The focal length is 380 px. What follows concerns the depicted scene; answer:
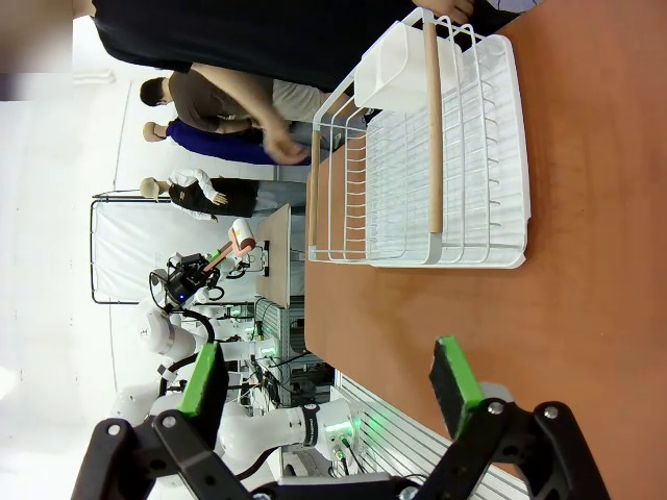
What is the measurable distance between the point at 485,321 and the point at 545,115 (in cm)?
27.8

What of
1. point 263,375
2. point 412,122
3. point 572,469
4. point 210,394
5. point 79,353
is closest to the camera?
point 572,469

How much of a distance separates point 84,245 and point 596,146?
3.465 meters

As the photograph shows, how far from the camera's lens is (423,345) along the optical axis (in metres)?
0.613

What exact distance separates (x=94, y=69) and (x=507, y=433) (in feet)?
13.294

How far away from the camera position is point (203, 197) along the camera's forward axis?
8.619 ft

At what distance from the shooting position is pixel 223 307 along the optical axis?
293.6 cm

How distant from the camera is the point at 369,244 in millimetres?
804

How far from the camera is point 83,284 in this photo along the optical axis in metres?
2.758

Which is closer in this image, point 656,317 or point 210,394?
point 210,394

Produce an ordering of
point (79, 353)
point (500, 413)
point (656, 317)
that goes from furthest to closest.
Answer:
point (79, 353), point (656, 317), point (500, 413)

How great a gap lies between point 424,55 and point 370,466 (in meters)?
0.970

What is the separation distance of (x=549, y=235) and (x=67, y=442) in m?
3.917

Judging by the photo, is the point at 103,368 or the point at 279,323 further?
the point at 103,368

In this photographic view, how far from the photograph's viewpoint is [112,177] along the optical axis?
9.472ft

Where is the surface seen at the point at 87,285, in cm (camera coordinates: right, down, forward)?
(-213.3, 24.7, 276.8)

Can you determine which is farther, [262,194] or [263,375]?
[262,194]

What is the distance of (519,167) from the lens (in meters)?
0.401

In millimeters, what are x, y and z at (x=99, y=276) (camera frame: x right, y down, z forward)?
(-2023, 165, 2819)

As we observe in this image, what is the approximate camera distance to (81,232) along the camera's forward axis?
9.089 feet

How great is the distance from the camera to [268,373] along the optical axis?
87.52 inches

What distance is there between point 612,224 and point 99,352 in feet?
11.481

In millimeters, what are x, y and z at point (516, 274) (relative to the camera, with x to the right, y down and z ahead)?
(224, 21, 428)
